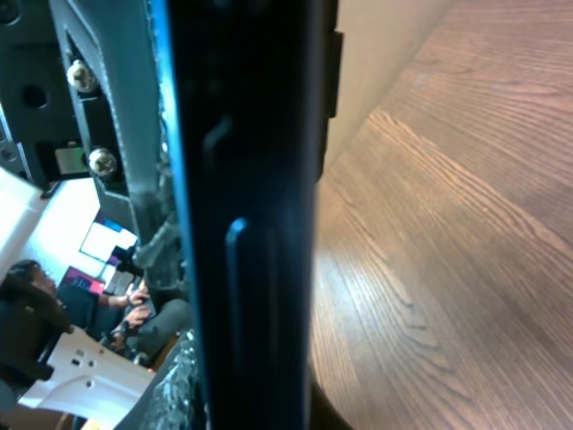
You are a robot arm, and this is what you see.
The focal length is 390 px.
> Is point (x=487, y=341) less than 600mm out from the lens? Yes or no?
yes
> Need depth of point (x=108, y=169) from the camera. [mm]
around 95mm
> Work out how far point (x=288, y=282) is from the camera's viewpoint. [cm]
around 5.2cm
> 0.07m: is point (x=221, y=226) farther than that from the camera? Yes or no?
no
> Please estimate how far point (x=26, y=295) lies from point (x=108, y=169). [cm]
around 31.3cm
